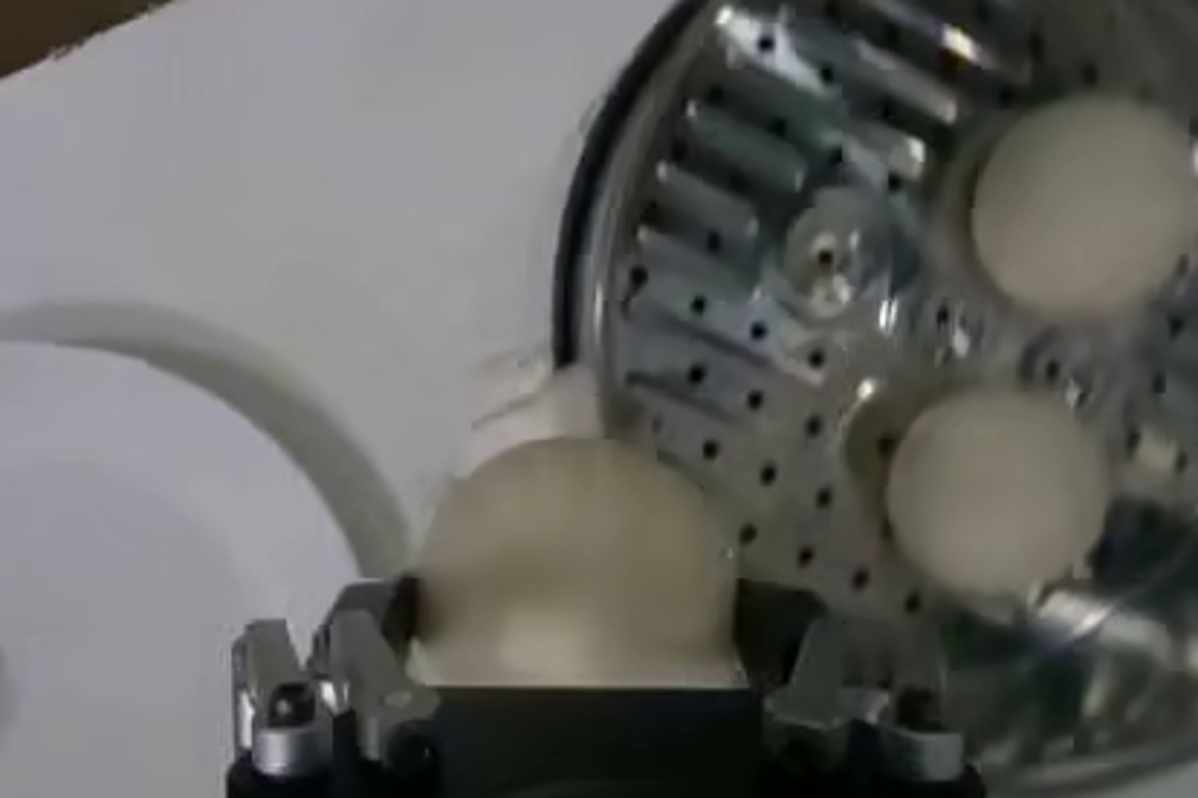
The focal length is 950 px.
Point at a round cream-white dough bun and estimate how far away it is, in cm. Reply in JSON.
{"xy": [1086, 192], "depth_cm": 31.5}
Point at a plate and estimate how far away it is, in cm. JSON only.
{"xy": [33, 492], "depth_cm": 45.9}
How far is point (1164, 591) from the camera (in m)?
0.361
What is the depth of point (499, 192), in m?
0.474
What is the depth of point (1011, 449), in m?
0.323
